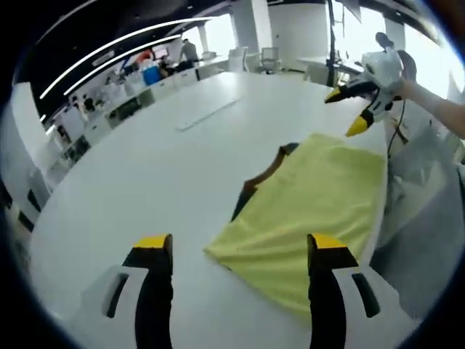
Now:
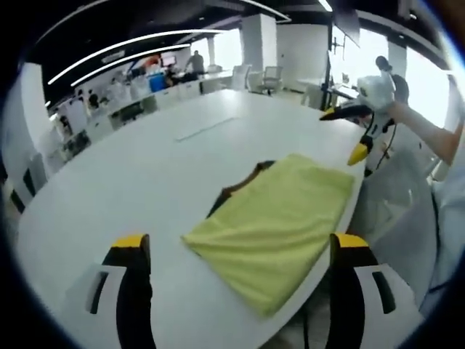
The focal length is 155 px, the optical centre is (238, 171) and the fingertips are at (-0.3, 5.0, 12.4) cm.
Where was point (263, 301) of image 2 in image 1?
[306, 311]
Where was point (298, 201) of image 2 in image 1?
[333, 189]
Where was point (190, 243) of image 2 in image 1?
[218, 257]
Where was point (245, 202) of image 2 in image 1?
[275, 196]
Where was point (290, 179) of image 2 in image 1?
[318, 163]
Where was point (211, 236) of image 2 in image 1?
[241, 245]
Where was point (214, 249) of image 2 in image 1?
[247, 260]
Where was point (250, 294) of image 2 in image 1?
[292, 305]
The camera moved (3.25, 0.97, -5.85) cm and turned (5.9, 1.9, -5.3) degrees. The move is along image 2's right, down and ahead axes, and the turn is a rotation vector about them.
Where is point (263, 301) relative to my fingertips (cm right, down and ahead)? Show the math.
Match in image 1: (306, 311)
Lens distortion: too large to triangulate
Estimated depth ≈ 16.0 cm
Right of the camera ≈ 3.6 cm
Down from the camera ≈ 18.7 cm
From the fingertips = (right, down, depth) - fingertips = (3.6, 18.7, 16.0) - (-0.3, 5.0, 12.4) = (3.9, 13.7, 3.6) cm
Is that point where the fingertips would close? no
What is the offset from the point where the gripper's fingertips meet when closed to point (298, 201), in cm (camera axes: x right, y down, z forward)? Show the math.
Match in image 1: (333, 189)
Lens distortion: too large to triangulate
Estimated depth ≈ 30.0 cm
Right of the camera ≈ 12.6 cm
Down from the camera ≈ 6.4 cm
From the fingertips = (right, down, depth) - fingertips = (12.6, 6.4, 30.0) - (-0.3, 5.0, 12.4) = (12.9, 1.4, 17.6) cm
Is that point where the fingertips would close? no
